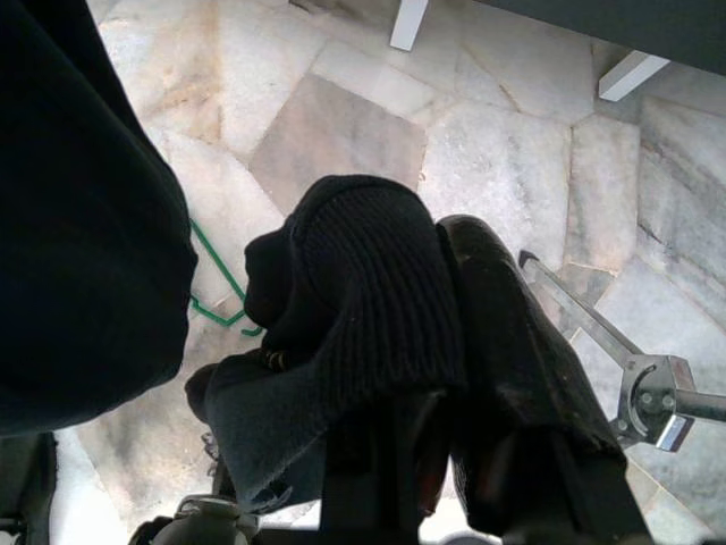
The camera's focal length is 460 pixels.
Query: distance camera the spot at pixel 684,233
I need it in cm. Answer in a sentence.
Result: The distance between the lens and the spot at pixel 684,233 is 84.1 centimetres.
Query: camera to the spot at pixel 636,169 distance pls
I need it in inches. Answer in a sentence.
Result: The camera sees the spot at pixel 636,169 at a depth of 33.4 inches.
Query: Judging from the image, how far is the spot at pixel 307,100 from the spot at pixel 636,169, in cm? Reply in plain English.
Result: Straight-line distance, the spot at pixel 307,100 to the spot at pixel 636,169: 61.0 centimetres.
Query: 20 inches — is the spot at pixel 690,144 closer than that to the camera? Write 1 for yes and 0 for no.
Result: 0
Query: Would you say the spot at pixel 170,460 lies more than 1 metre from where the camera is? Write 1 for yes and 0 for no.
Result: 0
